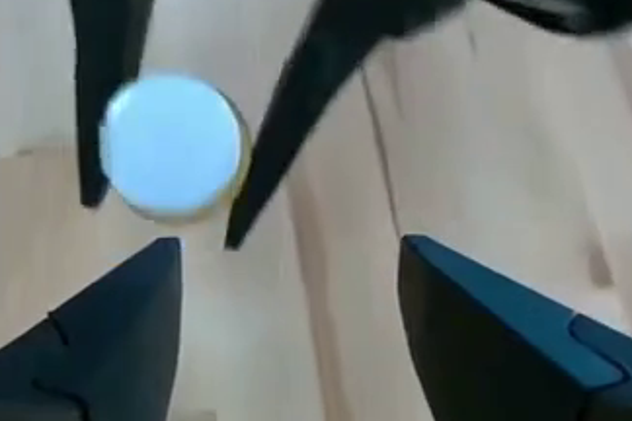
What would you say the width of the white cap at pixel (172, 127) is? -> 2.7 centimetres
Can you tell how far the white cap at pixel (172, 127) is from the camera? -> 12.1 centimetres
